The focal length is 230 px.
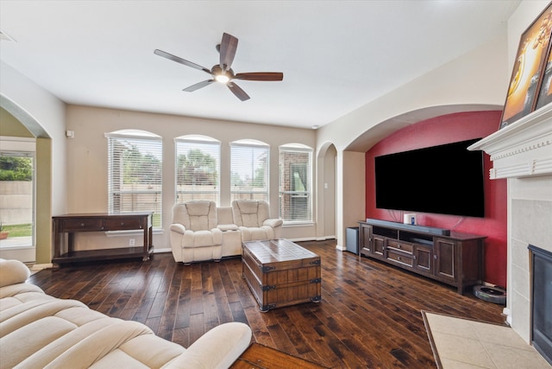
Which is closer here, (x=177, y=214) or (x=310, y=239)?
(x=177, y=214)

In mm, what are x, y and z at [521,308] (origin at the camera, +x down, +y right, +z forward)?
(1031, 2052, 1930)

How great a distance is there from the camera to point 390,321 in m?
2.14

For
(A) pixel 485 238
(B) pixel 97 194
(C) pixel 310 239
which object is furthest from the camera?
(C) pixel 310 239

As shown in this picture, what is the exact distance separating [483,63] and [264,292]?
3256mm

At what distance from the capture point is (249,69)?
9.53 ft

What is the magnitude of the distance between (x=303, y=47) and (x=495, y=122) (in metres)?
2.57

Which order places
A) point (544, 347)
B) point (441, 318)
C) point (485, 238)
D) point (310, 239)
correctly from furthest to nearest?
1. point (310, 239)
2. point (485, 238)
3. point (441, 318)
4. point (544, 347)

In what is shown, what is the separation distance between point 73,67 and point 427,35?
13.3ft

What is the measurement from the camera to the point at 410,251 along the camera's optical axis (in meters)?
3.36

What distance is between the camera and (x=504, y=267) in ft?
9.03

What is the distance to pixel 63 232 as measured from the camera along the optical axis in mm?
3693

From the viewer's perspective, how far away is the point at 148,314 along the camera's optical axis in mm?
2270

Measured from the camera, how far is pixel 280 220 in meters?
4.61

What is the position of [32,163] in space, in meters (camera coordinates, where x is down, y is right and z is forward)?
(-0.35, -4.16, 3.94)

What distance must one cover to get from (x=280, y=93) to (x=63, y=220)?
3986mm

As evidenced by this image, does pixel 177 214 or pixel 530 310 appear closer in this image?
pixel 530 310

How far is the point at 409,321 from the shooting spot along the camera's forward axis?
2.15m

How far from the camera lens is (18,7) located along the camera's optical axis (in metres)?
1.93

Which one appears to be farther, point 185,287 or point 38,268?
point 38,268

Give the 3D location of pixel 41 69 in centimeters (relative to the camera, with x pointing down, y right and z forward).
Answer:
(-146, -298, 294)

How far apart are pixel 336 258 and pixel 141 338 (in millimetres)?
3586

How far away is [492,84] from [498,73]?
0.32 ft
